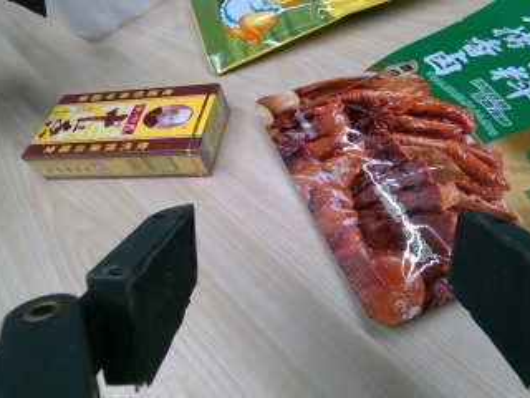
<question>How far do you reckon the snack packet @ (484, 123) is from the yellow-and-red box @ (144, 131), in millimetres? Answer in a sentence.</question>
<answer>distance from the snack packet @ (484, 123) to the yellow-and-red box @ (144, 131) is roughly 192 mm</answer>
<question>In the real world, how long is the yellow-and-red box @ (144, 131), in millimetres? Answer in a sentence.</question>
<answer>The true length of the yellow-and-red box @ (144, 131), not its pixel size, is 124 mm.</answer>
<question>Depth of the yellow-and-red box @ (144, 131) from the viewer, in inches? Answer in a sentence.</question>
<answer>The estimated depth of the yellow-and-red box @ (144, 131) from the camera is 8.5 in.</answer>
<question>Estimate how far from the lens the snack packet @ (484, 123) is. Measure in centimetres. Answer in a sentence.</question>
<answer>From the lens, the snack packet @ (484, 123) is about 18.9 cm away.</answer>
